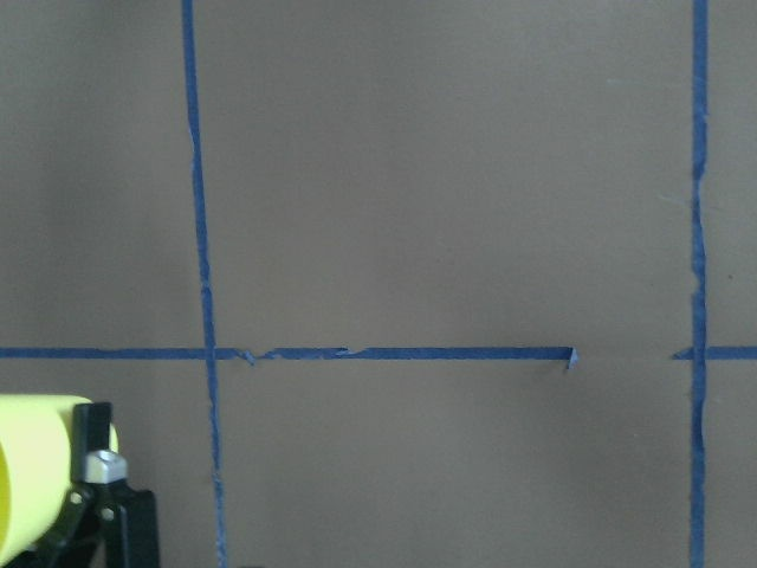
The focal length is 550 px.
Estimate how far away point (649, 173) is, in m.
0.411
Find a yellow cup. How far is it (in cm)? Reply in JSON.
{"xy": [36, 420], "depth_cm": 25.9}
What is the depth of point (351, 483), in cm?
46.6
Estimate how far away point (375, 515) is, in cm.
46.4
